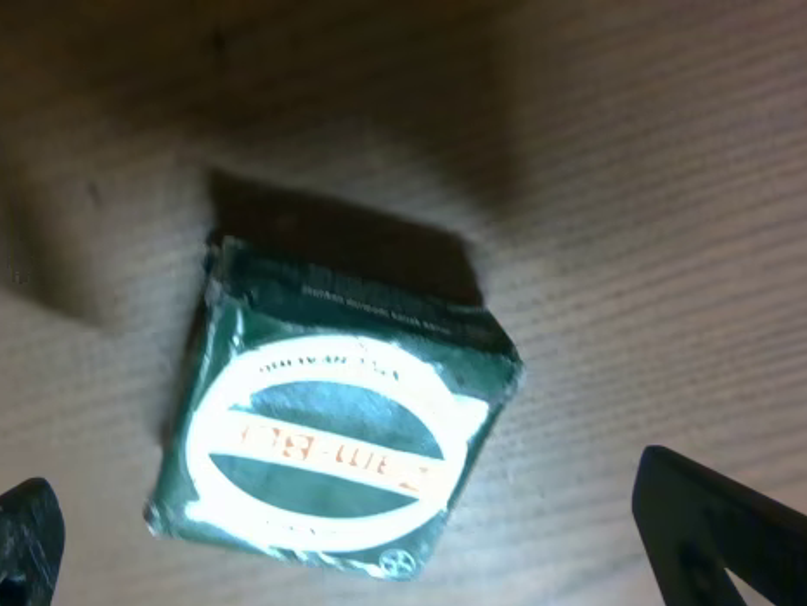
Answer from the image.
* **the green packet breadth (mm):** 57
* **the green packet distance from lens (mm):** 103
